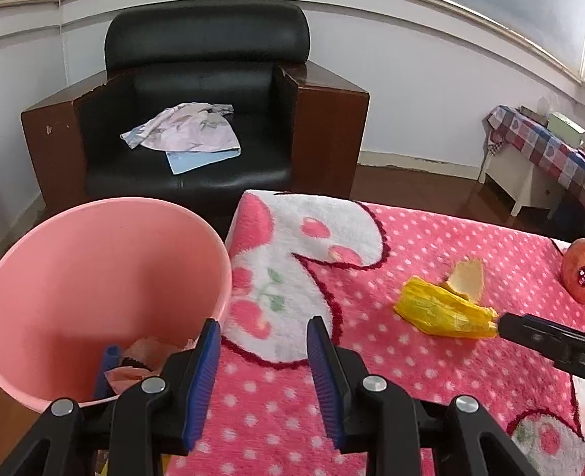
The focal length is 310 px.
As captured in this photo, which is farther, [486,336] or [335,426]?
[486,336]

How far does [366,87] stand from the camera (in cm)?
138.5

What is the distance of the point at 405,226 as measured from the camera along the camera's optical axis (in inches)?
13.56

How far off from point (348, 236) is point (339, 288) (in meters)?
0.07

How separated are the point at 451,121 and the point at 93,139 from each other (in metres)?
1.71

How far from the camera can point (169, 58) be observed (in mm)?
990

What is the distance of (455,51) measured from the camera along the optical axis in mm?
1258

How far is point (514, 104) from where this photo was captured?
145.3 cm

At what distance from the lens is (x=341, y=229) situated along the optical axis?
0.33 metres

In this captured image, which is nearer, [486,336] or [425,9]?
[486,336]

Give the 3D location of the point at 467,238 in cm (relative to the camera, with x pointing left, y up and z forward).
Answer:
(-21.7, 0.1, 34.3)

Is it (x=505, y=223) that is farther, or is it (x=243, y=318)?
(x=505, y=223)

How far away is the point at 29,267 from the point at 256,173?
581 millimetres

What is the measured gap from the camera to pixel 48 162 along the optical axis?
0.64 meters

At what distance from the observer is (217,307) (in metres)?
0.20

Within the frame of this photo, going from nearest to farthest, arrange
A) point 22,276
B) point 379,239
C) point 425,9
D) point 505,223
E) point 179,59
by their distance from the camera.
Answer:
1. point 22,276
2. point 379,239
3. point 179,59
4. point 425,9
5. point 505,223

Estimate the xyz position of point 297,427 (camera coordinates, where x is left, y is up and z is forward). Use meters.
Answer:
(-0.005, -0.119, 0.171)

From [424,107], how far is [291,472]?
1717 mm

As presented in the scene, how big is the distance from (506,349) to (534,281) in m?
0.14

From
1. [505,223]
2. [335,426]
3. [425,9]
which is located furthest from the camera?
[505,223]

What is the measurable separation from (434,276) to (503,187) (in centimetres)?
174.9

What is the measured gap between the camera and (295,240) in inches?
12.25

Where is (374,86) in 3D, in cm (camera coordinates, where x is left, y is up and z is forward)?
(-41.3, 74.3, 138.4)
